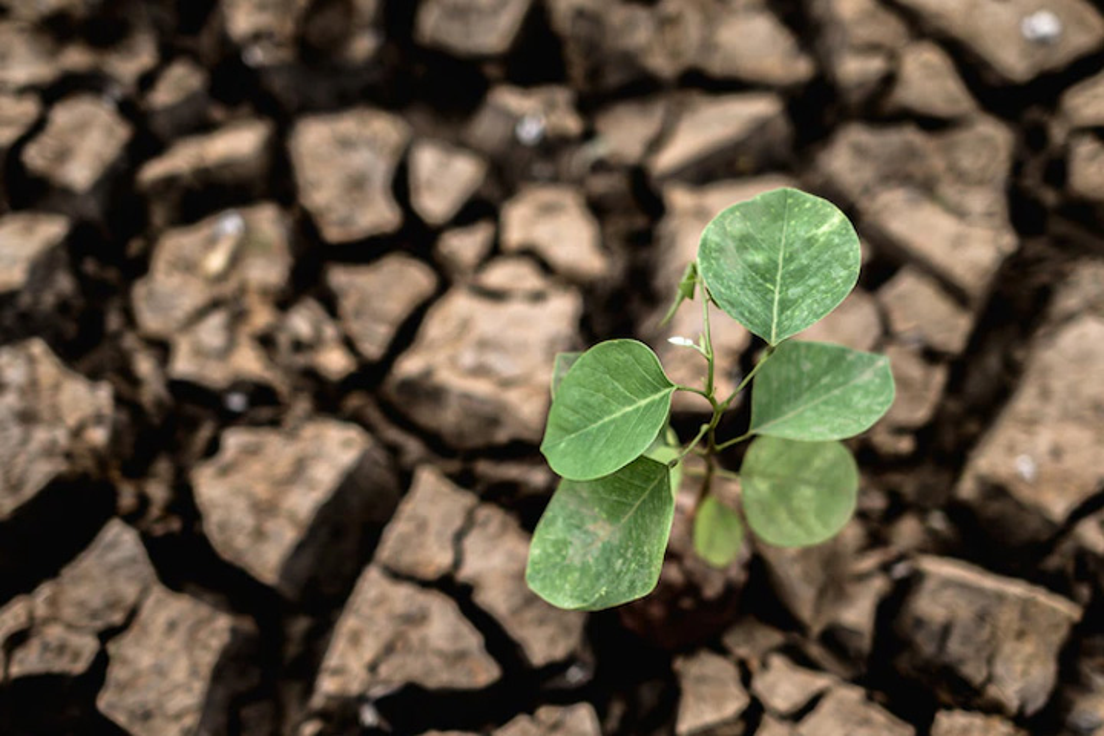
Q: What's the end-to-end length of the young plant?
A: Approx. 97 mm.
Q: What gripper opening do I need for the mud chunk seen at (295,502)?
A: Approx. 47 mm.
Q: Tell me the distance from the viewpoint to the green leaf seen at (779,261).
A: Approx. 186 mm.
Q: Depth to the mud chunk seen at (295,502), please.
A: Approx. 255 mm.
